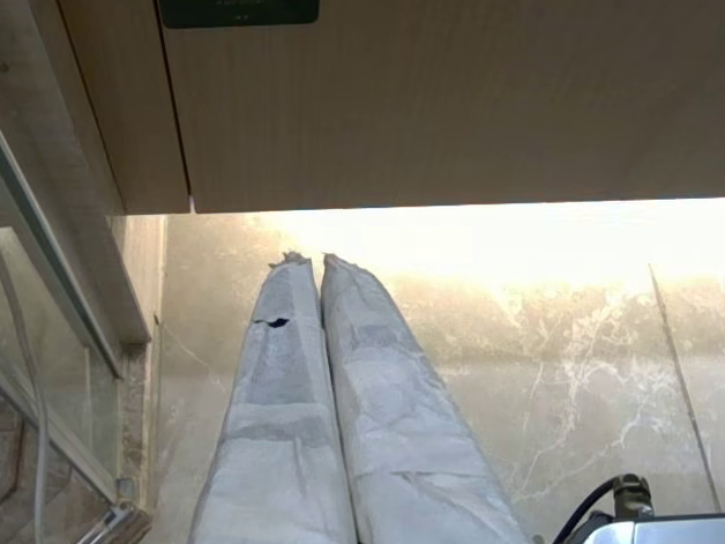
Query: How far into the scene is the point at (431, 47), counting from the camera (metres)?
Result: 0.518m
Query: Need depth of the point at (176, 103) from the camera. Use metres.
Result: 0.526m
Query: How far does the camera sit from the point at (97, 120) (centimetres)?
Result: 52.7cm
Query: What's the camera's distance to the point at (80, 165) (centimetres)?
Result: 48.9cm
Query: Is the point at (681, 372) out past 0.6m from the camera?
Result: yes
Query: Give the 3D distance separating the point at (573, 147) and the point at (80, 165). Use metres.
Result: 0.391m
